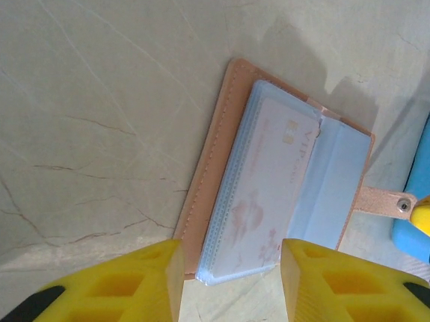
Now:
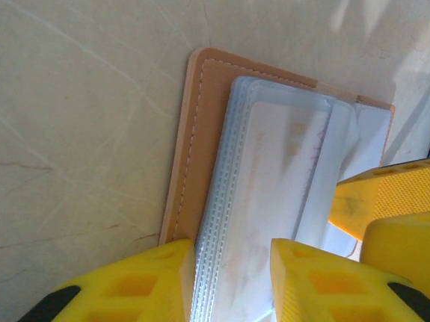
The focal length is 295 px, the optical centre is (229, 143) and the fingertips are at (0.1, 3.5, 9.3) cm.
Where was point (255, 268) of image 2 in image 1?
[252, 223]
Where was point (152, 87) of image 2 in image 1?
[194, 91]
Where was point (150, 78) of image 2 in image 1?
[194, 85]
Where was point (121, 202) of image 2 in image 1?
[169, 163]
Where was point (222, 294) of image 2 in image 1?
[226, 239]
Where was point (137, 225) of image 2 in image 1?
[177, 182]
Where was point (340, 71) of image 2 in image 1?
[325, 90]
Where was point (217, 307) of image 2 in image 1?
[225, 250]
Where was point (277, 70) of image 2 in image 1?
[281, 82]
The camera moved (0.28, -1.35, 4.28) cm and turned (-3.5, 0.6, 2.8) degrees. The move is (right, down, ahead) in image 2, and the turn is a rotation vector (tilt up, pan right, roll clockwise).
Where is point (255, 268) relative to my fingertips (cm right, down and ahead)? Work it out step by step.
In image 1: (252, 223)
Lens distortion: small
Corrected for the turn = (252, 223) rotated by (3.5, -0.6, -2.8) degrees = (252, 203)
Shift in y = 203 - 268 = -65 px
Pixels from centre = 203 - 143 = 60 px
Depth = (focal length · move down - pixels from centre · move ahead) / shift = (295 · (-1.35) - 60 · 4.28) / (-65) = (-398.25 - 256.8) / (-65) = -655.05 / (-65) = 10.1 cm
Right of the camera = (x - centre x) · depth / focal length = (255 - 229) · 10.1 / 295 = 0.9 cm
Down from the camera = (y - centre y) · depth / focal length = (268 - 143) · 10.1 / 295 = 4.3 cm
From the fingertips = (right, down, depth) - fingertips = (0.9, 4.3, 10.1) - (0.1, 3.5, 9.3) = (0.8, 0.8, 0.8) cm
Between the fingers? maybe
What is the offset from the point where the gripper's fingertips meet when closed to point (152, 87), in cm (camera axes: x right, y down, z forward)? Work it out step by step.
In image 1: (194, 91)
Lens distortion: small
Corrected for the turn = (194, 91) rotated by (3.5, -0.6, -2.8) degrees = (187, 74)
Shift in x = 187 - 152 = 35 px
Pixels from centre = 187 - 229 = -42 px
Depth = (focal length · move right - pixels from centre · move ahead) / shift = (295 · 0.28 - (-42) · 4.28) / 35 = (82.6 - (-179.76)) / 35 = 262.36 / 35 = 7.5 cm
Right of the camera = (x - centre x) · depth / focal length = (152 - 229) · 7.5 / 295 = -2.0 cm
Down from the camera = (y - centre y) · depth / focal length = (87 - 143) · 7.5 / 295 = -1.4 cm
From the fingertips = (right, down, depth) - fingertips = (-2.0, -1.4, 7.5) - (0.1, 3.5, 9.3) = (-2.1, -4.9, -1.8) cm
Between the fingers? no
